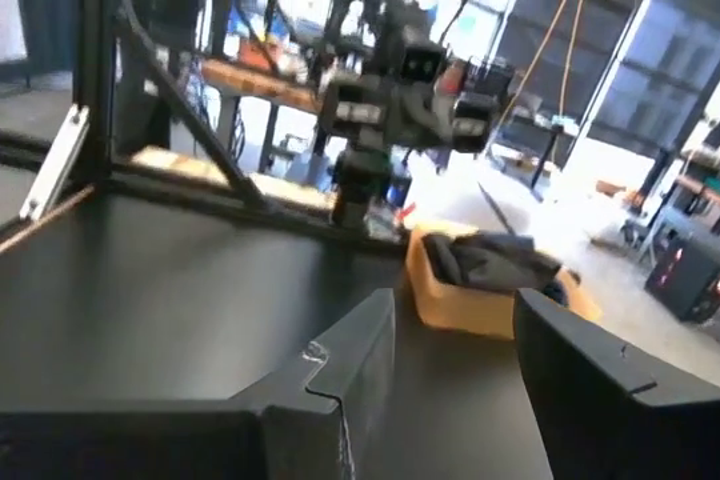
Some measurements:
**Question:** Quick one: depth of the tan basket at x=464, y=306 (mm)? No need to be exact.
**Answer:** 545 millimetres

